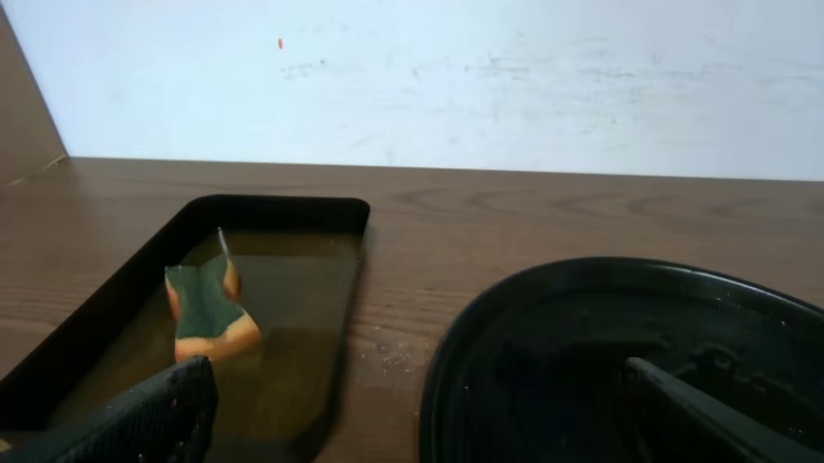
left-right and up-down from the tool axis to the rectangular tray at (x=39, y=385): 229 mm left, 123 mm down.
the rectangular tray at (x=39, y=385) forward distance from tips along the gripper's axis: 114 mm.
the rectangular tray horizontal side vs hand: Left.
